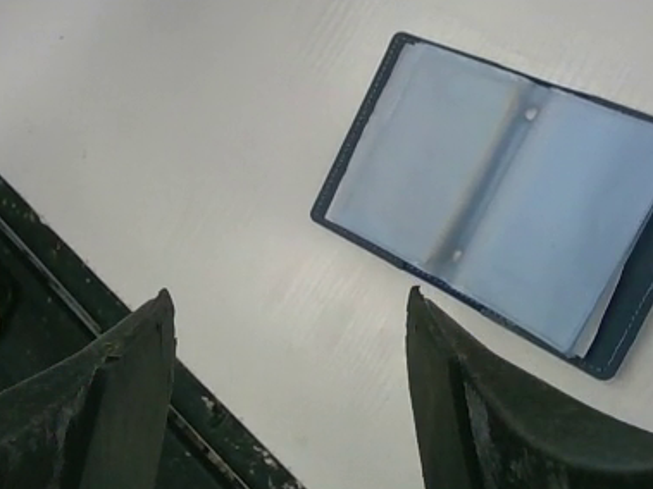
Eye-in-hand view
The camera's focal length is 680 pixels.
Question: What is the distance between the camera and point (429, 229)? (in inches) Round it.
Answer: Looks like 12 inches.

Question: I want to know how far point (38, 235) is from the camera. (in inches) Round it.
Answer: The depth is 18 inches.

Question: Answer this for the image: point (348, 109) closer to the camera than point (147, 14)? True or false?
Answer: True.

